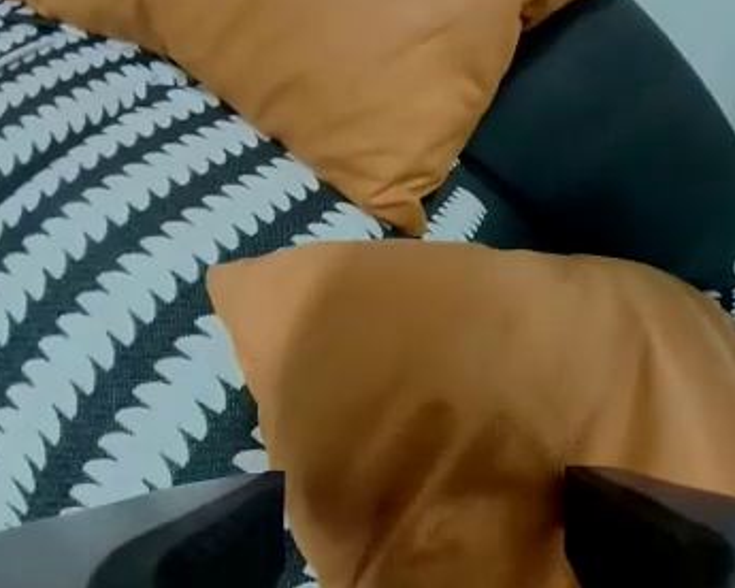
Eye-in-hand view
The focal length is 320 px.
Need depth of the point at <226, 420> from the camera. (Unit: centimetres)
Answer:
I'd estimate 15.0 centimetres.
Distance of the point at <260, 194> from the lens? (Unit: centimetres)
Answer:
22.8 centimetres.
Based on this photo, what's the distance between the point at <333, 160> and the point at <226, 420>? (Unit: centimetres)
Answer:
I'd say 18.5 centimetres.
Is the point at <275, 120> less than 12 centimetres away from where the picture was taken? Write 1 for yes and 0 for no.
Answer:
0
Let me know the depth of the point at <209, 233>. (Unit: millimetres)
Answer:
197 millimetres from the camera.
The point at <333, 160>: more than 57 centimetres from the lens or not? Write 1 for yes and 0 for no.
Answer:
0
